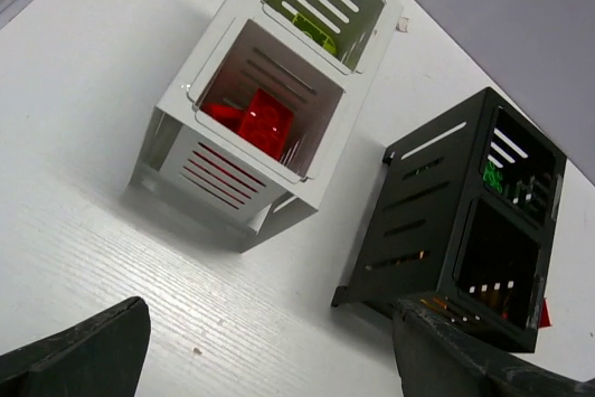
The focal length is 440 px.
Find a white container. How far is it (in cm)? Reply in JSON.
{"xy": [249, 53], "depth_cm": 28.6}
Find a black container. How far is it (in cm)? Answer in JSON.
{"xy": [457, 240], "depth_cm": 30.8}
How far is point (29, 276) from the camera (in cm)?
30.2
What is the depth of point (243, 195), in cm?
30.4
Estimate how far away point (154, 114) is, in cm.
23.7
